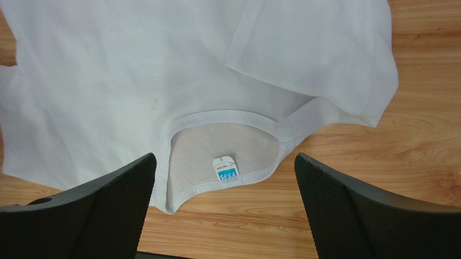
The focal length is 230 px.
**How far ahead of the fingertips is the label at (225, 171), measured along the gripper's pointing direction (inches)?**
2.0 inches.

